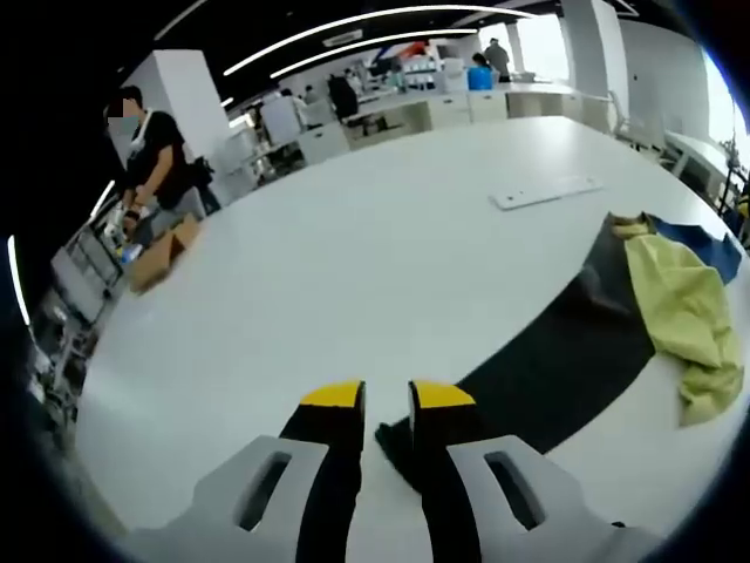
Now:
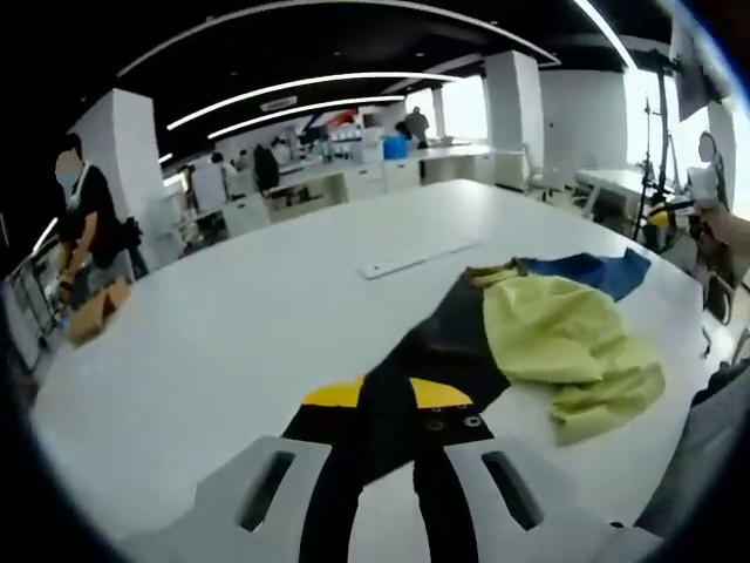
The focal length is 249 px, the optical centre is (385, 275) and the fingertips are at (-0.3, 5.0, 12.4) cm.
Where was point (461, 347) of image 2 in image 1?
[618, 305]
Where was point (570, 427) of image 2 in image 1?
[692, 409]
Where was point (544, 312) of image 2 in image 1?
[681, 282]
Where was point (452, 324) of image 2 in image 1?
[607, 277]
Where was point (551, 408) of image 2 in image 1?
[680, 386]
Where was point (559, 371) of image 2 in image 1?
[693, 348]
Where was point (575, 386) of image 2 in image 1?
[700, 368]
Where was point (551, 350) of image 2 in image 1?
[685, 324]
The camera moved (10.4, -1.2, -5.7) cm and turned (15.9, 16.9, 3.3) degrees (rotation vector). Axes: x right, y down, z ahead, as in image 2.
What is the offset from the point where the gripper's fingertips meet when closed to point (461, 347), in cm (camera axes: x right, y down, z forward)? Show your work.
Same point in image 1: (618, 305)
Lens distortion: too large to triangulate
Estimated depth: about 29.3 cm
Right of the camera: about 9.5 cm
Down from the camera: about 9.1 cm
From the fingertips = (right, down, depth) - fingertips = (9.5, 9.1, 29.3) - (-0.3, 5.0, 12.4) = (9.8, 4.1, 16.9) cm
Would closing now pinch that exact spot? no
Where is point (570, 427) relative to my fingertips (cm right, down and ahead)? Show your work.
Same point in image 1: (692, 409)
Lens distortion: too large to triangulate
Estimated depth: about 16.5 cm
Right of the camera: about 19.1 cm
Down from the camera: about 15.6 cm
From the fingertips = (right, down, depth) - fingertips = (19.1, 15.6, 16.5) - (-0.3, 5.0, 12.4) = (19.4, 10.6, 4.1) cm
Would closing now pinch that exact spot? no
